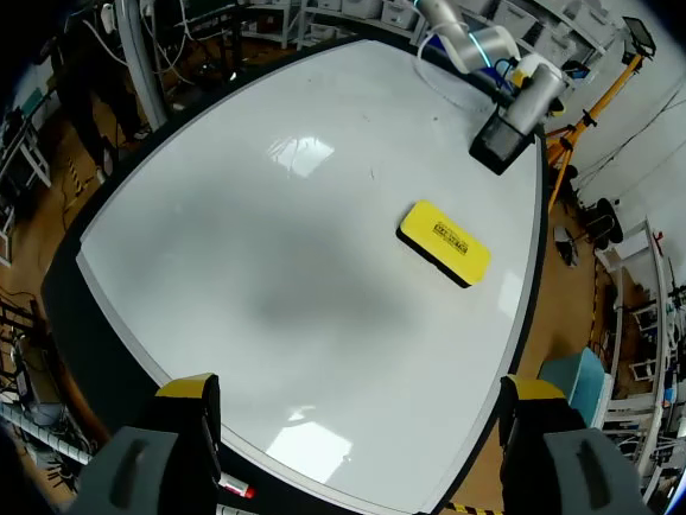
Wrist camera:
Q: What's the z-distance of the eraser located at <444, 242> from the camera in cm? Tell me briefly.
A: The estimated depth of the eraser located at <444, 242> from the camera is 25.4 cm.
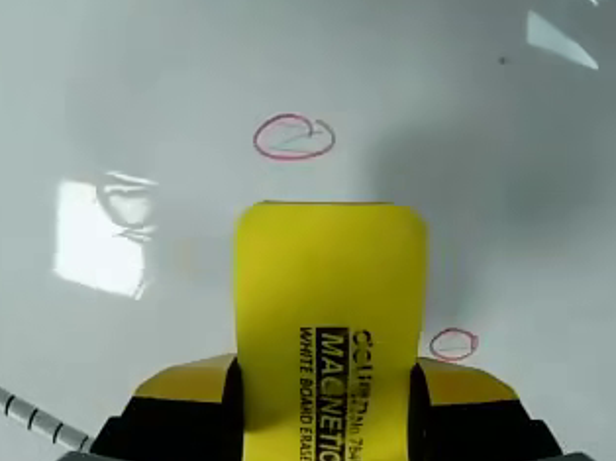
Q: What's the z-distance of pixel <175, 4> from the camera in cm? Tell me briefly.
A: The estimated depth of pixel <175, 4> from the camera is 18.9 cm.
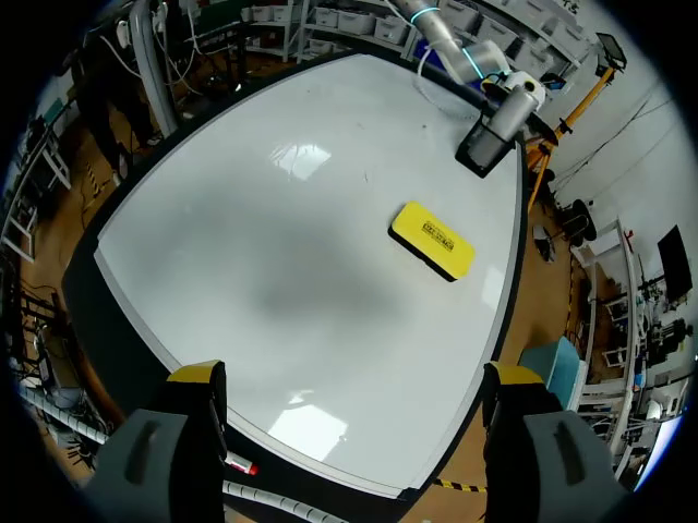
Q: What's the z-distance of pixel <417, 121> from the camera in cm? Tell me briefly.
A: The estimated depth of pixel <417, 121> from the camera is 39.1 cm.
